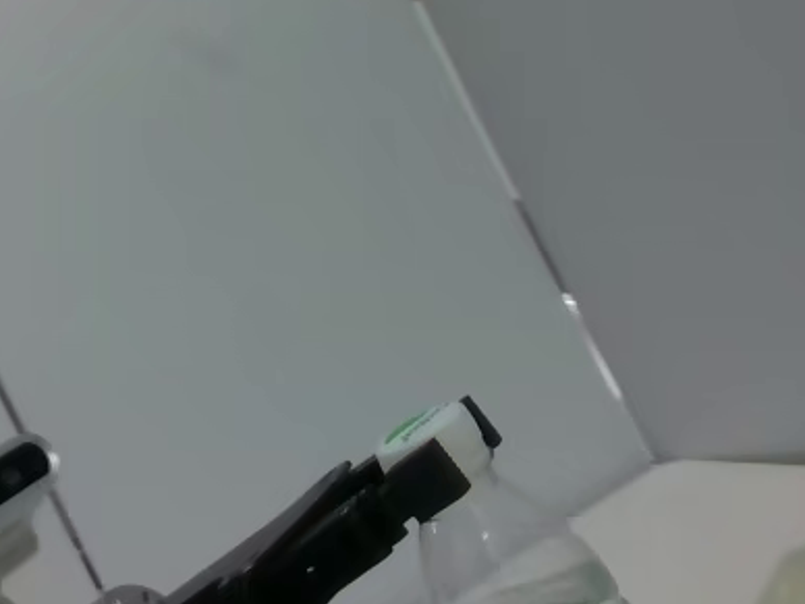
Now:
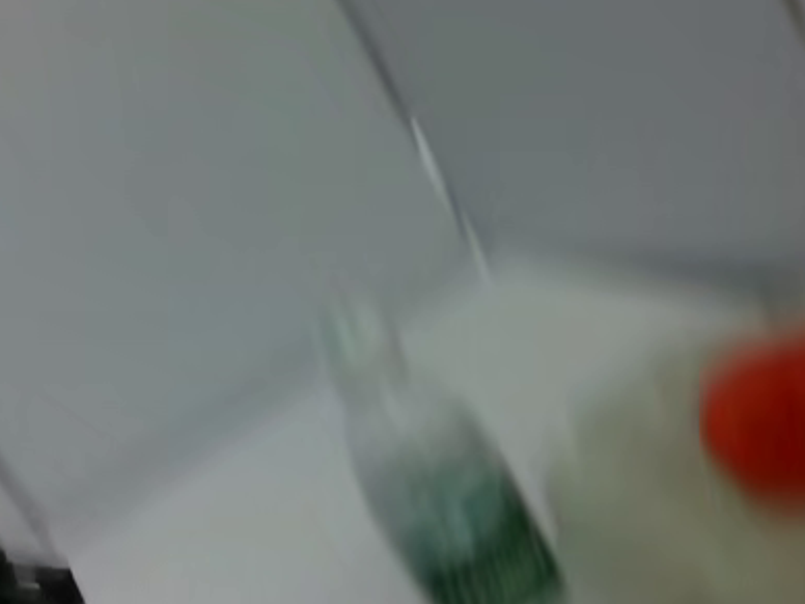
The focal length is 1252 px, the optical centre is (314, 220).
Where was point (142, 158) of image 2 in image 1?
[313, 355]
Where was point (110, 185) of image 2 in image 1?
[281, 380]
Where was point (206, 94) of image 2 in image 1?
[380, 294]
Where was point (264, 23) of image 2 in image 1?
[439, 229]
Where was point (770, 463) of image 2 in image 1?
out of view
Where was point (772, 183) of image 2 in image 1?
out of view
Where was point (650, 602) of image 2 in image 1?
out of view
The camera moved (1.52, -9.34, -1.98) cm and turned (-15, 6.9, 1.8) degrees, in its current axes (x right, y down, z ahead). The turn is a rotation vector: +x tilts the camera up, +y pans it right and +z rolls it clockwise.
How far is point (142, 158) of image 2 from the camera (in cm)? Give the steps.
Match in image 1: (313, 355)
Lens distortion: small
With the camera's turn undone = (313, 355) rotated by (15, -6.9, -1.8) degrees = (159, 27)
Shift in y = 27 - 158 = -131 px
Pixels from centre = 27 - 220 = -193 px
Depth = (focal length · move down - pixels from centre · move ahead) / shift = (1252 · (-9.34) - (-193) · (-1.98)) / (-131) = (-11693.68 - 382.14) / (-131) = -12075.82 / (-131) = 92.2 cm
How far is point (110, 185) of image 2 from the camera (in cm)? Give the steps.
Match in image 1: (281, 380)
Lens distortion: small
With the camera's turn undone = (281, 380) rotated by (15, -6.9, -1.8) degrees = (128, 53)
Shift in y = 53 - 185 = -132 px
Pixels from centre = 53 - 220 = -167 px
Depth = (focal length · move down - pixels from centre · move ahead) / shift = (1252 · (-9.34) - (-167) · (-1.98)) / (-132) = (-11693.68 - 330.66) / (-132) = -12024.34 / (-132) = 91.1 cm
